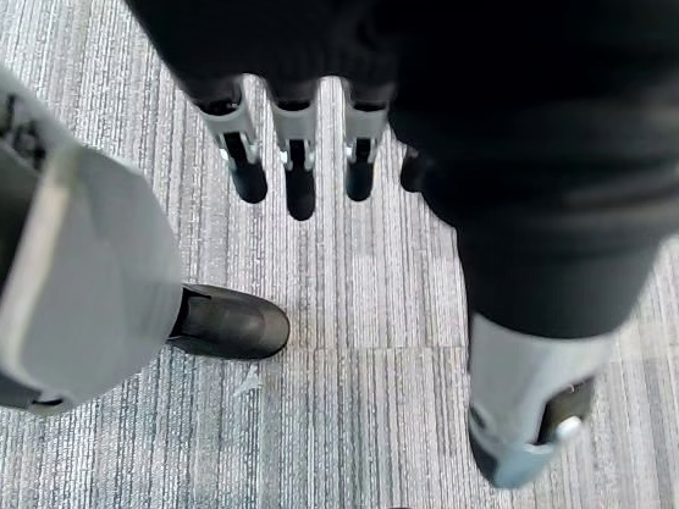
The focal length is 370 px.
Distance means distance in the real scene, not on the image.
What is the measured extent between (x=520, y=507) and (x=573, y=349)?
1.568 ft

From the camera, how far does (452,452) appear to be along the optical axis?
406 millimetres

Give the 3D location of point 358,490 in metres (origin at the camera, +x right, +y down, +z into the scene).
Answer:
(0.020, 0.248, 0.374)

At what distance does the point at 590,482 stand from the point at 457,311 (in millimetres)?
273

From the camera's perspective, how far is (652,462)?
48.2 centimetres

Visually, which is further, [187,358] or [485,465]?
[187,358]

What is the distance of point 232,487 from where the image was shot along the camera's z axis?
1.145 feet

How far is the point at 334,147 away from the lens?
1.511 feet

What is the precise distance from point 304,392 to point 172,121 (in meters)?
0.33

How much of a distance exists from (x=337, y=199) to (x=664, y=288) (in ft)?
1.71

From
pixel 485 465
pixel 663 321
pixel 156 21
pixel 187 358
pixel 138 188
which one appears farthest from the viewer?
pixel 663 321

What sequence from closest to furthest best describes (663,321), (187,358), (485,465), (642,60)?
(642,60)
(485,465)
(187,358)
(663,321)

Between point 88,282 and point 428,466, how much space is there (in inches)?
16.13

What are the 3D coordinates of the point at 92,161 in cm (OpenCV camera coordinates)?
(-6.2, -2.3, 9.4)

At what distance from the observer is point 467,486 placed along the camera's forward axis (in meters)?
0.40

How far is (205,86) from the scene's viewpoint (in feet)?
0.30

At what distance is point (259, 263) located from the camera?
1.322 feet

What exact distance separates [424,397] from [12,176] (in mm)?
416

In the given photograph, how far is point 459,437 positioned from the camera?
41.2cm

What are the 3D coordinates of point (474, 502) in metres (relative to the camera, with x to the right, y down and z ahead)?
(0.152, 0.278, 0.399)

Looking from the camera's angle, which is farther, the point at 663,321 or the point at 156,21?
the point at 663,321

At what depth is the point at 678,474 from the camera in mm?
492

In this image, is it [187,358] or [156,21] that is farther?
[187,358]
